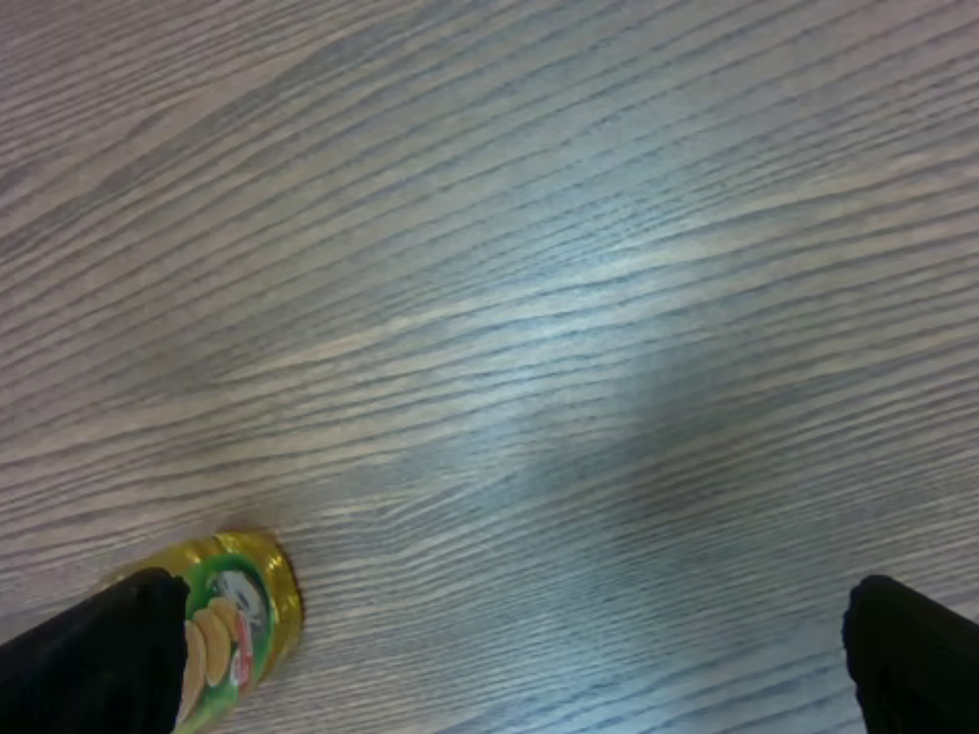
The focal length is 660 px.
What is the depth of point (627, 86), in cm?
25.8
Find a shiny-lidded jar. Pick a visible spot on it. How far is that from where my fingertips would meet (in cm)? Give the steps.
Where the fingertips would meet: at (529, 607), depth ≈ 9.5 cm
Shiny-lidded jar: at (231, 563), depth ≈ 25.7 cm
Forward = object depth - fingertip depth = 25.7 - 9.5 = 16.2 cm
Right of the fingertips ≈ -11.7 cm
Down from the fingertips ≈ 4.3 cm
Straight-line distance = √(forward² + right² + down²) = √(16.2² + (-11.7)² + 4.3²) = 20.4 cm
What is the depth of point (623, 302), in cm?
25.9
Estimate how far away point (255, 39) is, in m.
0.279
